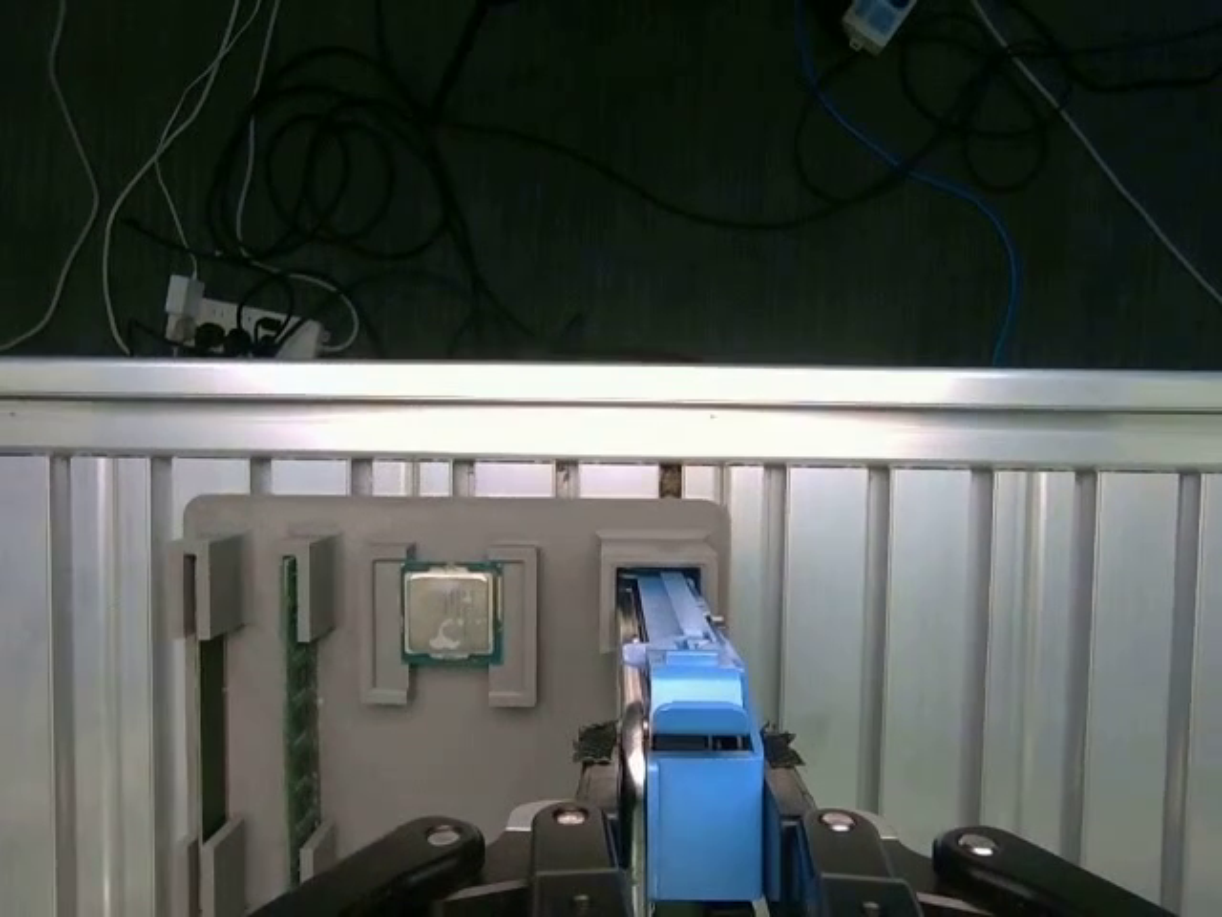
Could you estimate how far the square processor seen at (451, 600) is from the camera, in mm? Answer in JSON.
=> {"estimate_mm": 271}
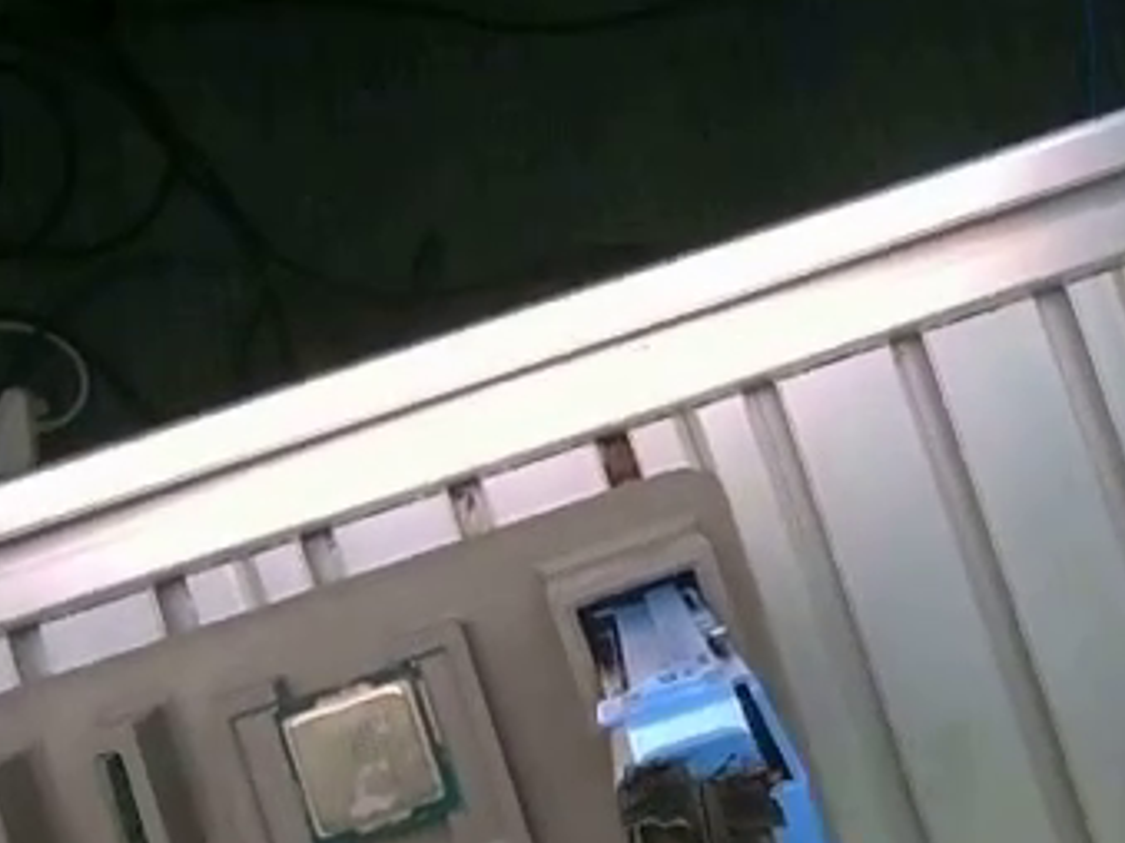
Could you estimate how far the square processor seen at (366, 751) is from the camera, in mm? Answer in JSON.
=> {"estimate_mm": 311}
